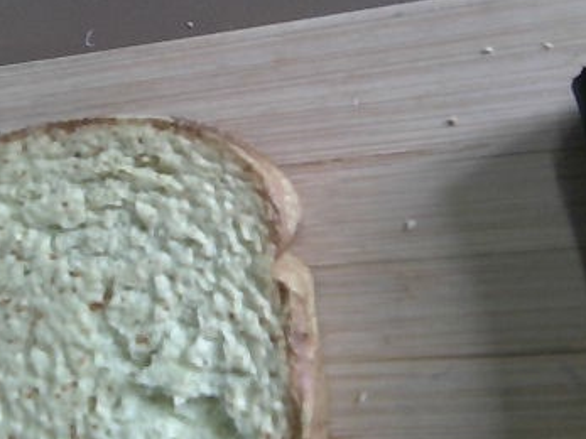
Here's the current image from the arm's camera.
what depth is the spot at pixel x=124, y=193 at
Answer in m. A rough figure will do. It's 0.18 meters away.
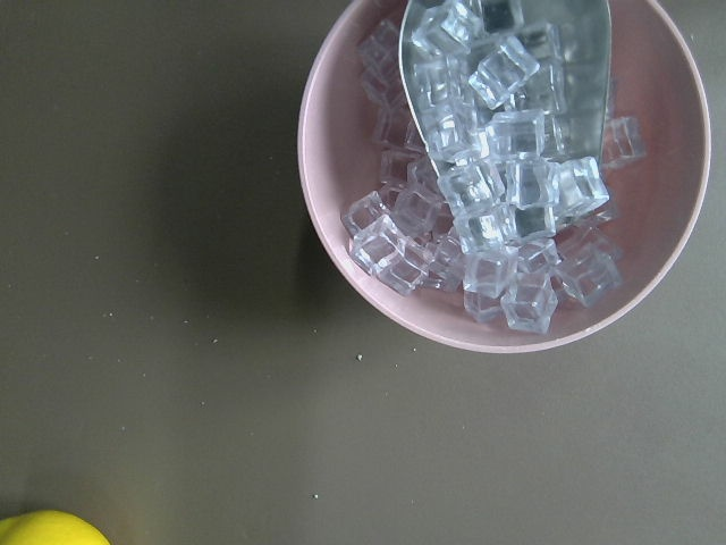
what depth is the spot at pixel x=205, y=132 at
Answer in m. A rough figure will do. It's 0.35 meters away.
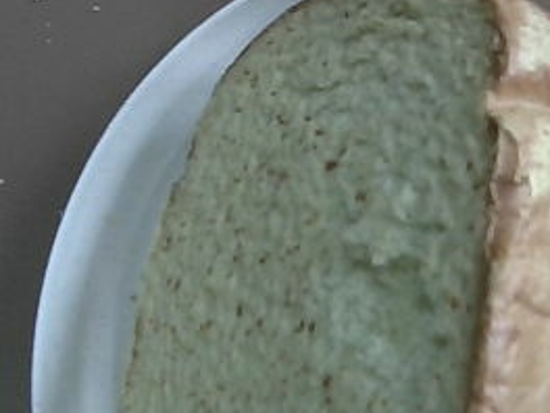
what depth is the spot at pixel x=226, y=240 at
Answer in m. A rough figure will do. It's 0.20 meters away.
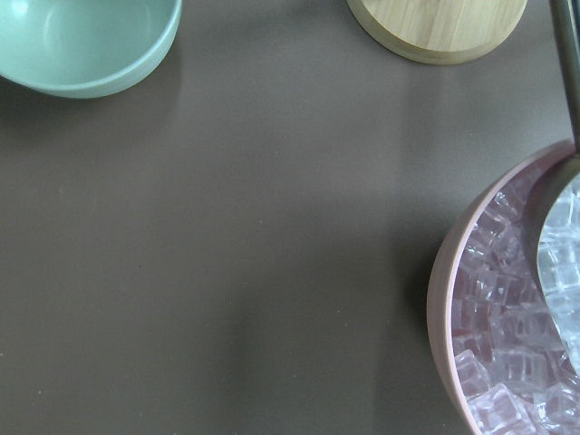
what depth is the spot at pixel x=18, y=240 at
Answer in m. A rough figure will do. It's 0.28 meters away.
